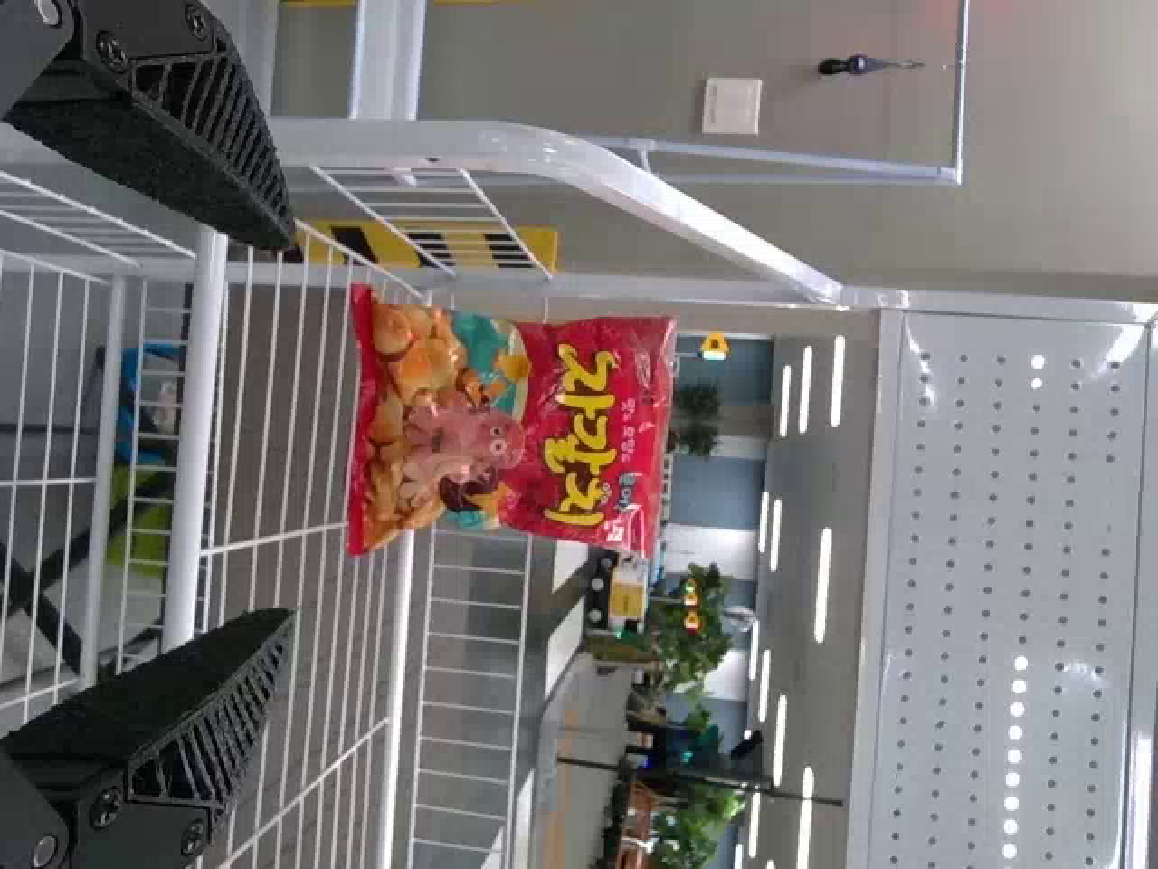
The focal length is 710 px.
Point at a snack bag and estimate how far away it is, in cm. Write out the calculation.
Position in the image: (529, 426)
Opposite edges: (357, 419), (666, 423)
Size in the image = √((666 − 357)² + (423 − 419)²) = 309 px
Physical size ≈ 21.3 cm
Depth = focal length × physical size / size in the image = 710 × 21.3 / 309 = 48.9 cm
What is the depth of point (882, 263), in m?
1.478
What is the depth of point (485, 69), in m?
1.646
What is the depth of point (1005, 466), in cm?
49.1
